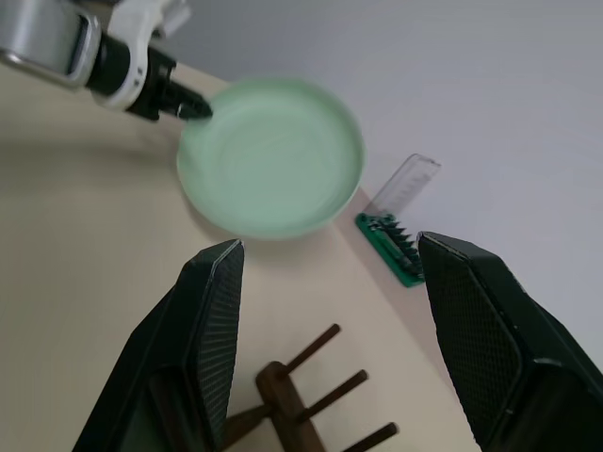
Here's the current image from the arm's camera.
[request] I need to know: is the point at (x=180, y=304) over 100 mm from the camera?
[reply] No
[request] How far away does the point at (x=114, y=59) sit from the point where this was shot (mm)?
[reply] Roughly 293 mm from the viewpoint.
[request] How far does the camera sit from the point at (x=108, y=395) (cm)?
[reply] The camera is 5.8 cm from the point at (x=108, y=395).
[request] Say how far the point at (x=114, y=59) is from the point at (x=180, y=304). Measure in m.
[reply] Around 0.296 m, point to point.
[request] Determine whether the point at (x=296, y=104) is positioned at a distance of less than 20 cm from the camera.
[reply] No
